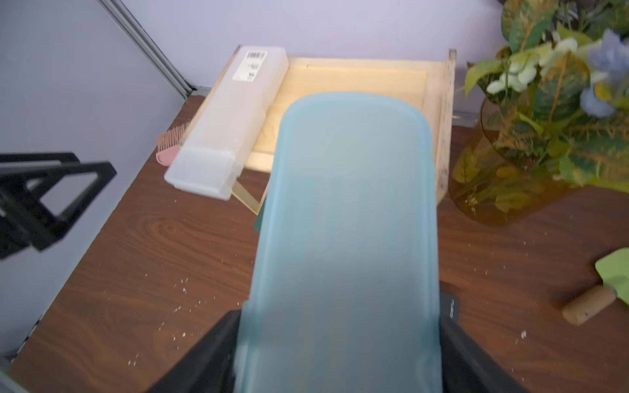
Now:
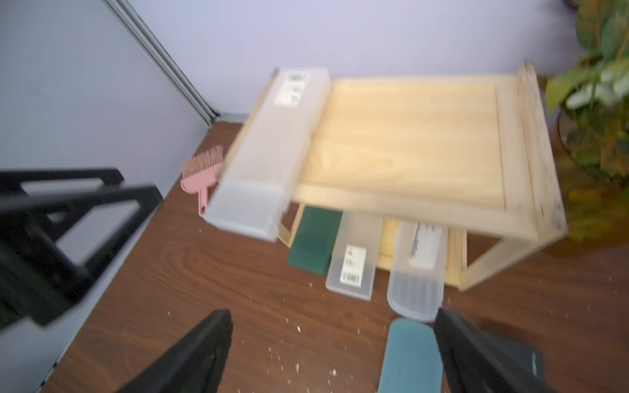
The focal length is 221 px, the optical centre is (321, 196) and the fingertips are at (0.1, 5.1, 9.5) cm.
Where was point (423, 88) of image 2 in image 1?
[368, 70]
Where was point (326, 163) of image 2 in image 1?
[278, 134]
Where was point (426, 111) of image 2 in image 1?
[367, 90]
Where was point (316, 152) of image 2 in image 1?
[270, 125]
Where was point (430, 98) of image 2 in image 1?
[373, 79]
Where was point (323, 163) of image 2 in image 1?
[276, 135]
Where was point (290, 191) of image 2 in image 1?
[243, 158]
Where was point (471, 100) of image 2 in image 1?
[406, 83]
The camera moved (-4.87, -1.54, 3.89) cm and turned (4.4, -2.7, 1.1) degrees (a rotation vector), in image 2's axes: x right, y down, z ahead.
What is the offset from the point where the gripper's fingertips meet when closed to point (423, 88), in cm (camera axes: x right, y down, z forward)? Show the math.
Same point in image 1: (368, 70)
Lens distortion: small
Corrected for the turn = (368, 70) rotated by (-4.4, 2.7, -1.1) degrees = (375, 89)
Shift in x = 375 − 423 = -48 px
Pixels from centre = 375 − 321 = 54 px
Depth = (focal length × move right − pixels from centre × move ahead) / shift = (221 × (-4.87) − 54 × 3.89) / (-48) = (-1076.27 − 210.06) / (-48) = -1286.33 / (-48) = 26.8 cm
Right of the camera ≈ 12.3 cm
Down from the camera ≈ -12.3 cm
Offset = (right, down, depth) − fingertips = (12.3, -12.3, 26.8) − (0.1, 5.1, 9.5) = (12.2, -17.4, 17.3) cm
Between the fingers? no
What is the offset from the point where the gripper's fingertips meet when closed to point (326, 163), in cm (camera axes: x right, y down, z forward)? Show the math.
Same point in image 1: (278, 134)
Lens distortion: small
Corrected for the turn = (278, 134) rotated by (-4.4, 2.7, -1.1) degrees = (288, 153)
Shift in x = 288 − 326 = -38 px
Pixels from centre = 288 − 321 = -33 px
Depth = (focal length × move right − pixels from centre × move ahead) / shift = (221 × (-4.87) − (-33) × 3.89) / (-38) = (-1076.27 − (-128.37)) / (-38) = -947.9 / (-38) = 24.9 cm
Right of the camera ≈ 0.6 cm
Down from the camera ≈ -3.6 cm
Offset = (right, down, depth) − fingertips = (0.6, -3.6, 24.9) − (0.1, 5.1, 9.5) = (0.5, -8.7, 15.4) cm
Between the fingers? no
